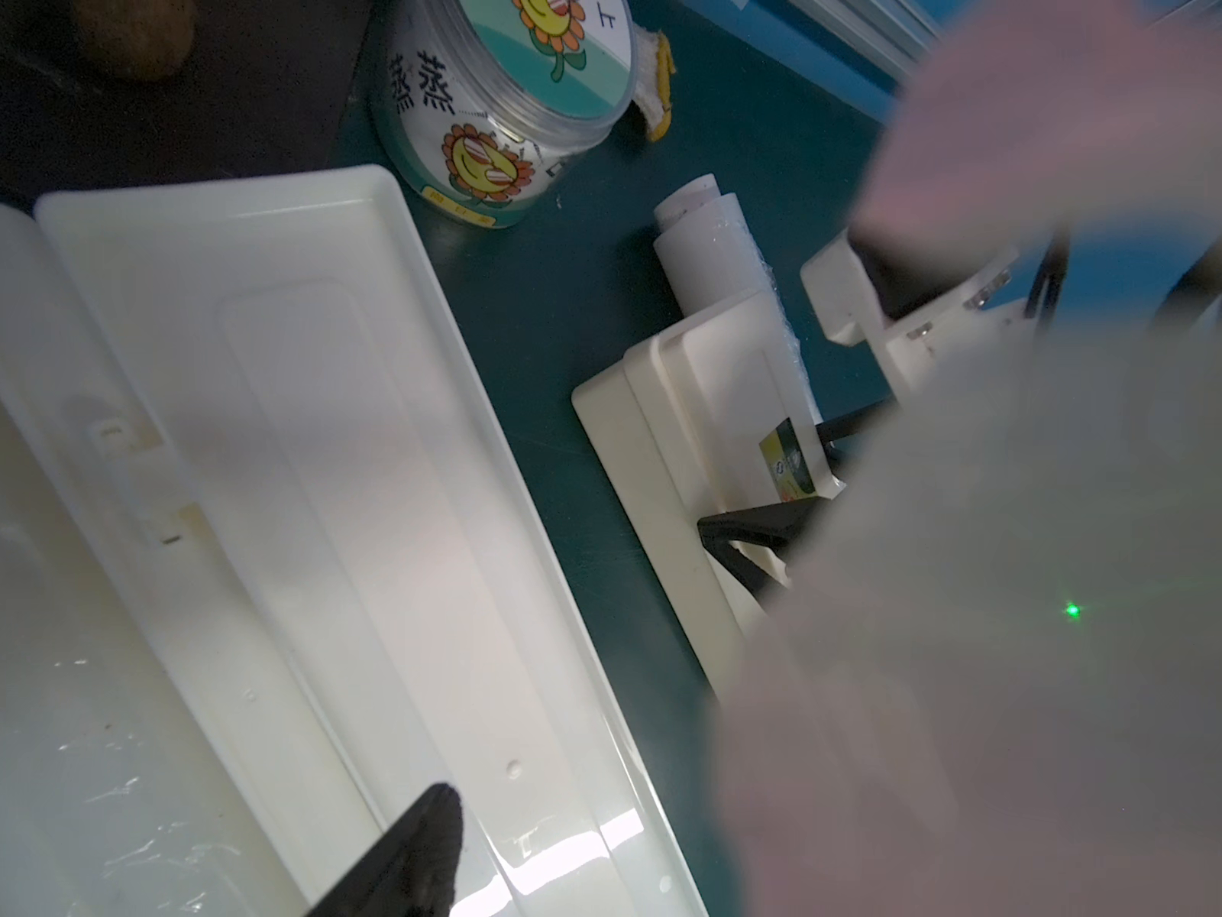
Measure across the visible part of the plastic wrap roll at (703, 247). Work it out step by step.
Physical span ≈ 5.0 cm
Endpoints: (662, 265), (747, 229)
Span in pixels = sqrt((747 - 662)^2 + (265 - 229)^2) = 92 px
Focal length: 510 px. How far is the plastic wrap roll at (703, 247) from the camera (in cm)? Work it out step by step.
Distance = focal length * physical span / span in pixels = 510 * 5.0 / 92 = 27.7 cm
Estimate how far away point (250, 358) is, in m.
0.133
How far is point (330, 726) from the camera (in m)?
0.149
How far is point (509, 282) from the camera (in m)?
0.254
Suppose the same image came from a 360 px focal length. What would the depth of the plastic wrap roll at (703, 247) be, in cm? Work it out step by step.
Distance = focal length * physical span / span in pixels = 360 * 5.0 / 92 = 19.6 cm
